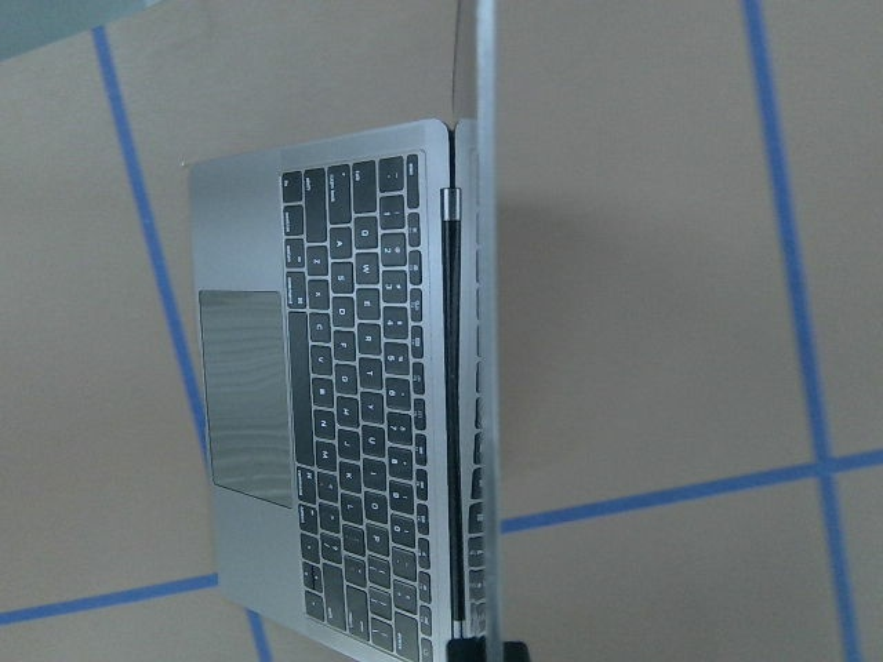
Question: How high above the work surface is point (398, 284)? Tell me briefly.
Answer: It's 0.093m up.

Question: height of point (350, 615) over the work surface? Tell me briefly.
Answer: Its height is 0.065m.

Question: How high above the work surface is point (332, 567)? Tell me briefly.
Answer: It's 0.060m up.

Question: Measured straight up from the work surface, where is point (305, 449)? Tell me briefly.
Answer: It's 0.052m up.

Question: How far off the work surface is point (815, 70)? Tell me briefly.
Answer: Its height is 0.000m.

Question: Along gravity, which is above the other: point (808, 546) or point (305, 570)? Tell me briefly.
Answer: Point (305, 570) is higher.

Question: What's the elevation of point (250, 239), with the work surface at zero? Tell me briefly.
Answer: It's 0.029m up.

